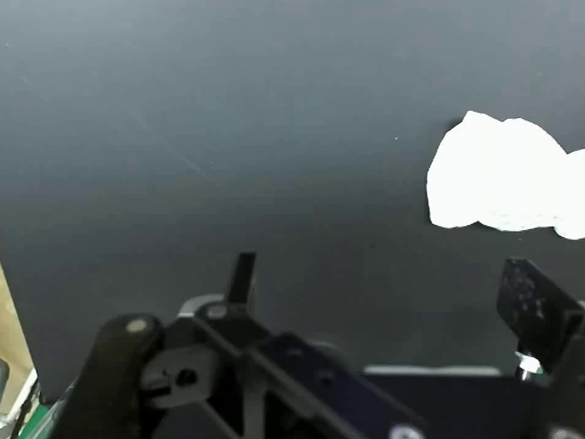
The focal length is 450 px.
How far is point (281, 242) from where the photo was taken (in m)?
0.64

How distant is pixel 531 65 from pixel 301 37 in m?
0.27

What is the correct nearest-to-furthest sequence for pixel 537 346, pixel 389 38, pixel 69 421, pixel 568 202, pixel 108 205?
pixel 69 421
pixel 537 346
pixel 389 38
pixel 568 202
pixel 108 205

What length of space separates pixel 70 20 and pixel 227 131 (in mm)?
231

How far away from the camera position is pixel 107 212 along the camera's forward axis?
2.119ft

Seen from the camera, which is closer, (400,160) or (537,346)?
(537,346)

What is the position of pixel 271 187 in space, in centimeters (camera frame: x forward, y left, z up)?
(60.9, 2.9, 4.4)

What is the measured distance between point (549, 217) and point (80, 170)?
2.068ft

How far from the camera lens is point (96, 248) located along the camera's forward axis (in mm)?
669

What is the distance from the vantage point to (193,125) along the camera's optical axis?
59.0cm

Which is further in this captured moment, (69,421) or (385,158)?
(385,158)

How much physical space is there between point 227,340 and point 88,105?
580 mm

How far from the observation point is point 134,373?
92 mm

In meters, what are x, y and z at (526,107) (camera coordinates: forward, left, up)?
(0.543, -0.283, 0.136)

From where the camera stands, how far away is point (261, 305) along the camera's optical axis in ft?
2.21

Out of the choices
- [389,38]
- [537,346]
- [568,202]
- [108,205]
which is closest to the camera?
[537,346]

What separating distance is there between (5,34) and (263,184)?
37.4 cm

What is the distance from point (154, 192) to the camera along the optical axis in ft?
2.06

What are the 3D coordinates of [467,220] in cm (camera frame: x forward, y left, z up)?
(58.9, -22.9, -0.1)

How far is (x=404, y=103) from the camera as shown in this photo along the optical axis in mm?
554

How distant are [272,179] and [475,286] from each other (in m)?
0.32

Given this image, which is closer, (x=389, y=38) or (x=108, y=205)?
(x=389, y=38)

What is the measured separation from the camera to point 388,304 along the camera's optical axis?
2.143 ft
